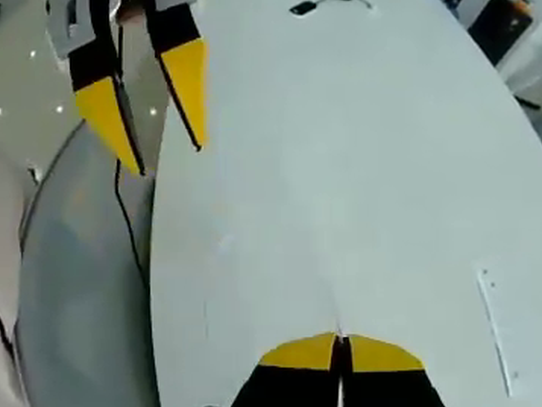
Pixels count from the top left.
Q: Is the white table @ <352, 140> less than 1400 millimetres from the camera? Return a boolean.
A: true
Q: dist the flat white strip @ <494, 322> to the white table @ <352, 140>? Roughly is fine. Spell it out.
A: four hundred seventy millimetres
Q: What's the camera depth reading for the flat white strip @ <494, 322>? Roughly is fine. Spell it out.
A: four hundred seventy-nine millimetres
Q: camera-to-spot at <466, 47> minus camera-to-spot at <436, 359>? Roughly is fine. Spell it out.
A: six hundred eighteen millimetres
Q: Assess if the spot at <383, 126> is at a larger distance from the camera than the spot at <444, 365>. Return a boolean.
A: true
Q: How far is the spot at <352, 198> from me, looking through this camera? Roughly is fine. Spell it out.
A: five hundred fifty-four millimetres
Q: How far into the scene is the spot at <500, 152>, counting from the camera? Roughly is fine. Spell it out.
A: seven hundred thirty-three millimetres
